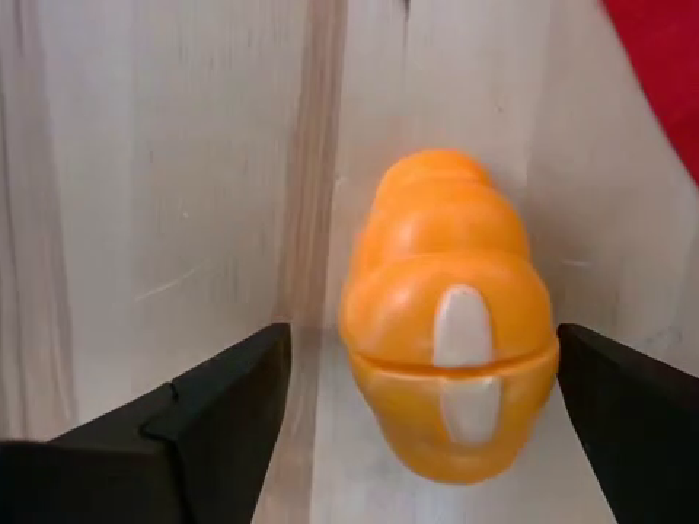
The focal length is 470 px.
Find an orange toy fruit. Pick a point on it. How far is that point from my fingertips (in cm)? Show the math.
Where the fingertips would meet: pixel (433, 349), depth ≈ 11.0 cm
Orange toy fruit: pixel (447, 329), depth ≈ 7.8 cm
Ahead = object depth - fingertip depth = 7.8 - 11.0 = -3.2 cm
Right of the fingertips ≈ -0.1 cm
Down from the fingertips ≈ -0.9 cm
Total distance = sqrt(ahead^2 + right^2 + down^2) = sqrt((-3.2)^2 + (-0.1)^2 + (-0.9)^2) = 3.3 cm
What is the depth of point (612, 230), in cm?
11.4
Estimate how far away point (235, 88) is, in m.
0.102
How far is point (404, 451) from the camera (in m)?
0.091
